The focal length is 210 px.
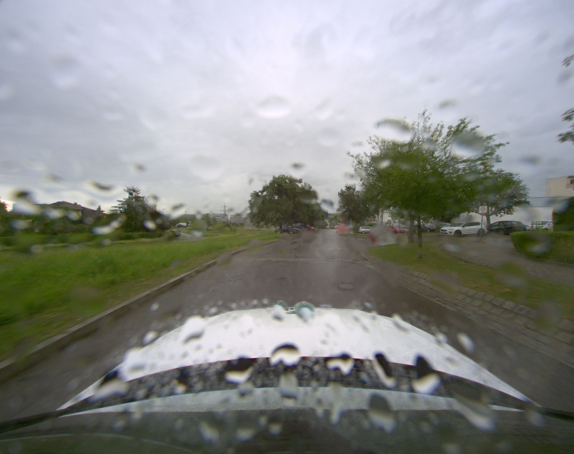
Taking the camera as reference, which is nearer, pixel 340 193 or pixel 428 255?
pixel 428 255

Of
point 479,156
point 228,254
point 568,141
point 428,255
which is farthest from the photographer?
point 228,254

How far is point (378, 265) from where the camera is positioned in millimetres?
8583

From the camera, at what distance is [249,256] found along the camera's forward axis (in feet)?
34.6

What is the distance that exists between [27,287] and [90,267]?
1.29 m

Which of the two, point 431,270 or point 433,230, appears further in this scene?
point 433,230

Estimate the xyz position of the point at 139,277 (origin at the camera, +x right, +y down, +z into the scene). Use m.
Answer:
(-4.17, 1.40, 5.90)

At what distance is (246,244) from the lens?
15950 millimetres

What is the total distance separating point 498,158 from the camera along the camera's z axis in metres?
5.60

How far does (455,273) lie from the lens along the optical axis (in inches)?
229

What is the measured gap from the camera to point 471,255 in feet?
32.8

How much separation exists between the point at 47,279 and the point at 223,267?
4.31 metres

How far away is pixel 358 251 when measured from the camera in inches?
521

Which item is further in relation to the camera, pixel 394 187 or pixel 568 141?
pixel 394 187

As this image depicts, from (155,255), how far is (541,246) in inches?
595

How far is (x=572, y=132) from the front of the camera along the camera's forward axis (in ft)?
10.7

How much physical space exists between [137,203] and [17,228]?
2114 cm

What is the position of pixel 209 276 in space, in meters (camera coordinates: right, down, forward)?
(-2.51, 1.52, 6.58)

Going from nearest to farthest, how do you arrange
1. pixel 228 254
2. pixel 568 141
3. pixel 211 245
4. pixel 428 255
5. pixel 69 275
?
pixel 568 141
pixel 69 275
pixel 428 255
pixel 228 254
pixel 211 245

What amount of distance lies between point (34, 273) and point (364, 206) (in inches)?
1153

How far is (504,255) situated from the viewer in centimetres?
997

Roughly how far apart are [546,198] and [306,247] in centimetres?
5130

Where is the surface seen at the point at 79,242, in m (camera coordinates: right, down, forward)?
(-44.03, 3.44, 44.68)
